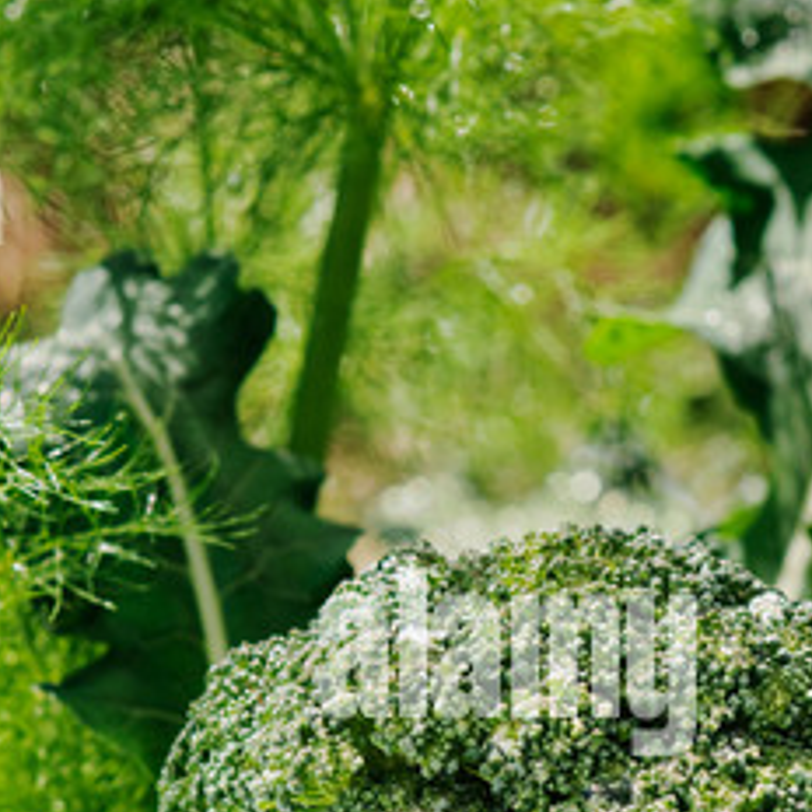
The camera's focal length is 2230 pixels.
The large green leaf at pixel (229, 484) has a depth from the camera of 517 millimeters.
